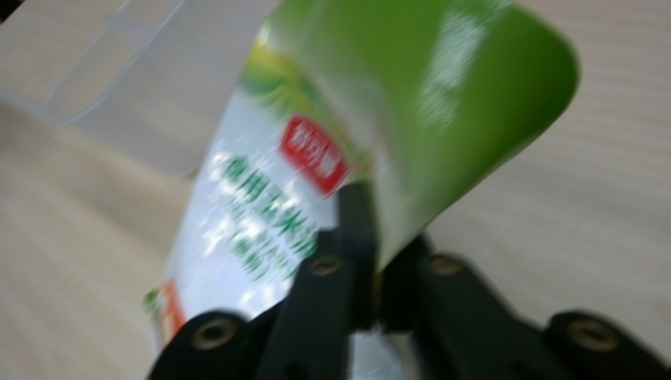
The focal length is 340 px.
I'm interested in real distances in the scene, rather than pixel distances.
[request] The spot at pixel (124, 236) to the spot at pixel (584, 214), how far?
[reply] My estimate is 29.5 centimetres.
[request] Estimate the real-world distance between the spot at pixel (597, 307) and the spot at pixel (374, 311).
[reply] Straight line: 13.4 centimetres.
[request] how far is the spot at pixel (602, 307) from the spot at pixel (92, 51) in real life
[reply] The distance is about 38.5 centimetres.
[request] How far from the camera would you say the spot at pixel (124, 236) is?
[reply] Somewhere near 25.3 centimetres.
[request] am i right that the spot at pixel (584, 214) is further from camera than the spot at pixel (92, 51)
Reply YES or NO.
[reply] NO
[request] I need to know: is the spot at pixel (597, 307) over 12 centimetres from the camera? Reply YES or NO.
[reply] YES
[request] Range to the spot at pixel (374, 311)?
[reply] Looks like 8.4 centimetres.
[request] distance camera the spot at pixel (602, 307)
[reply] I'd say 15.6 centimetres.
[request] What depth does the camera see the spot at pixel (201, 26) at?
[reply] Somewhere near 20.5 centimetres.
